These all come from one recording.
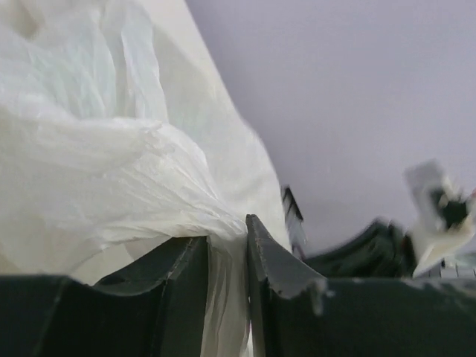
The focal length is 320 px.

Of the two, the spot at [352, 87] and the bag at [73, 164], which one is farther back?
the spot at [352, 87]

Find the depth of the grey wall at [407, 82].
20.5 in

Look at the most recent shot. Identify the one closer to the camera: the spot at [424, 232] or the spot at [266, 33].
the spot at [424, 232]

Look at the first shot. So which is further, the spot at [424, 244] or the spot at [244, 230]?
the spot at [424, 244]

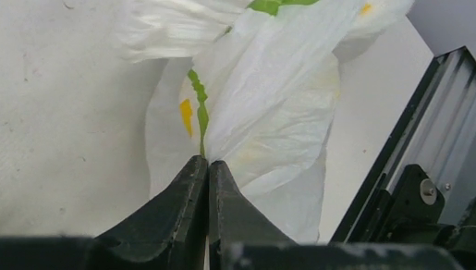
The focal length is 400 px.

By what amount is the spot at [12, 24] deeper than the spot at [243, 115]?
5.2 in

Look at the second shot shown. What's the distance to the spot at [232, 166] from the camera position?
6.0 in

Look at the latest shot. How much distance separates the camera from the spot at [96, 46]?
12.0 in

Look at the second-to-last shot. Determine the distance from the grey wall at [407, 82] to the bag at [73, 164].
21.2 in

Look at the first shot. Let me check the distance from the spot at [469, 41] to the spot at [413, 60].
3.0 in

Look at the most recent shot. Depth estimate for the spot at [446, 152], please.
20.1 in

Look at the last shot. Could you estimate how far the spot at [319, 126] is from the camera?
6.3 in

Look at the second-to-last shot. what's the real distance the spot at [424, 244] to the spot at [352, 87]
15.3 in

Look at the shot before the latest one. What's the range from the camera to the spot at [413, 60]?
19.8 in

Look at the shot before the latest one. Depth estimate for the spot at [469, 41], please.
18.6 in

